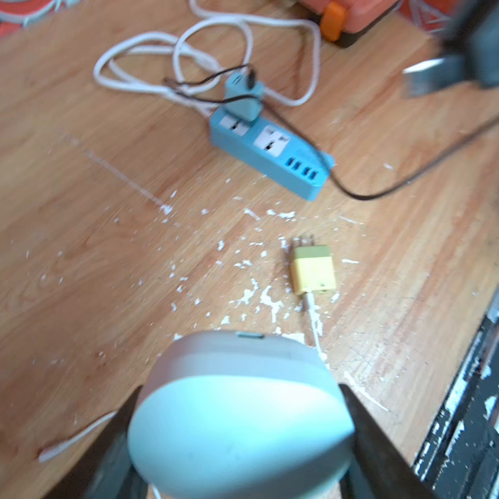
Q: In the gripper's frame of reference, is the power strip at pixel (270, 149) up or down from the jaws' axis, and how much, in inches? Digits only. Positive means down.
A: -1.1
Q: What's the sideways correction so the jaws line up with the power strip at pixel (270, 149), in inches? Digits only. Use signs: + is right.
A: 1.4
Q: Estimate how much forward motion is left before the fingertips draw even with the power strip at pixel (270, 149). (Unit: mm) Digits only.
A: 285
